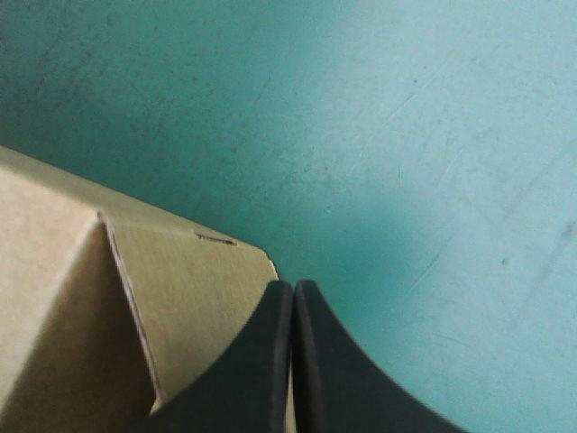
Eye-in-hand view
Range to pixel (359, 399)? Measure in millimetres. Approximately 68 mm.
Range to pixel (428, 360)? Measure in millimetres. Approximately 257 mm.
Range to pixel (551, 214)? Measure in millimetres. Approximately 246 mm.
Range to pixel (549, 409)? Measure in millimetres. Approximately 244 mm.
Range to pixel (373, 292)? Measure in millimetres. Approximately 264 mm.
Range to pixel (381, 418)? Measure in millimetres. Approximately 63 mm.
